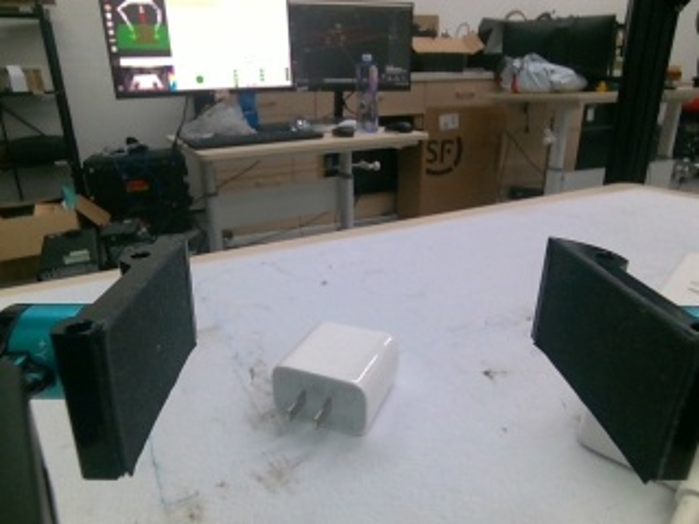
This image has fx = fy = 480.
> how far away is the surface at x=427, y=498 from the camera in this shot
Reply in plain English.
About 182 millimetres from the camera.
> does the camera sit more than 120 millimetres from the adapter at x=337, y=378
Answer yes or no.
yes
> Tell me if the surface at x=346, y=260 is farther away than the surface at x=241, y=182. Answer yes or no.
no
